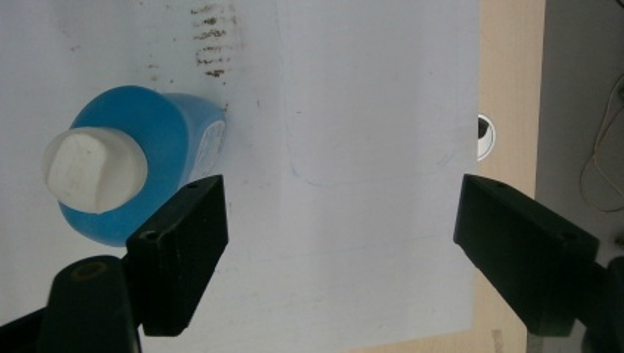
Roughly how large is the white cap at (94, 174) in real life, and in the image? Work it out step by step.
True size ≈ 3.2 cm
Opposite edges: (94, 128), (94, 212)
Size in the image = 212 - 128 = 84 px
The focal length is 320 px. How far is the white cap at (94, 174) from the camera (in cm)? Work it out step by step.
Distance from the camera = focal length * true size / size in the image = 320 * 3.2 / 84 = 12.2 cm
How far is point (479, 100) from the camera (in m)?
0.357
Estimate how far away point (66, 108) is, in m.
0.285
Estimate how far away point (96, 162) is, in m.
0.112
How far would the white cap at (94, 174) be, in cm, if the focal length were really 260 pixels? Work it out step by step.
Distance from the camera = focal length * true size / size in the image = 260 * 3.2 / 84 = 9.9 cm
